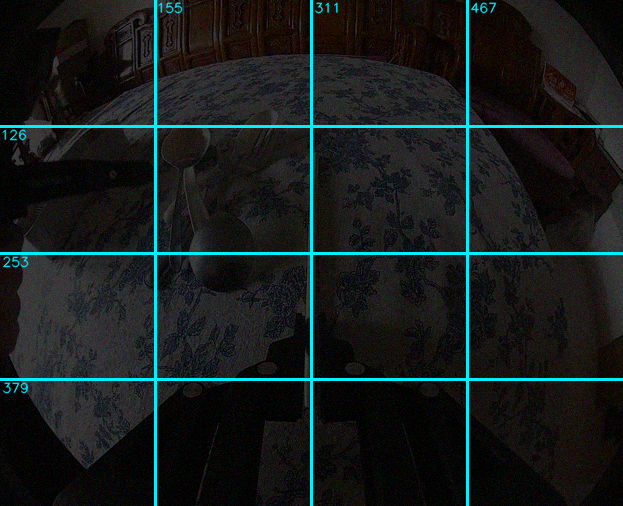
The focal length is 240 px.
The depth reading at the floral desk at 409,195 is eighteen centimetres.
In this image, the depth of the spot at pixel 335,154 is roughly twenty centimetres.
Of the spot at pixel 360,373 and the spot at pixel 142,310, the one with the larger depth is the spot at pixel 142,310.
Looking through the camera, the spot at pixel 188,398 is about six centimetres away.
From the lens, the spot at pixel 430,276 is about fourteen centimetres away.
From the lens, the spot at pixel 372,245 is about sixteen centimetres away.
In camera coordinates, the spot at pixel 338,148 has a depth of twenty-one centimetres.
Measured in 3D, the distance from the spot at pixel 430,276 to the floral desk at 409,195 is seven centimetres.
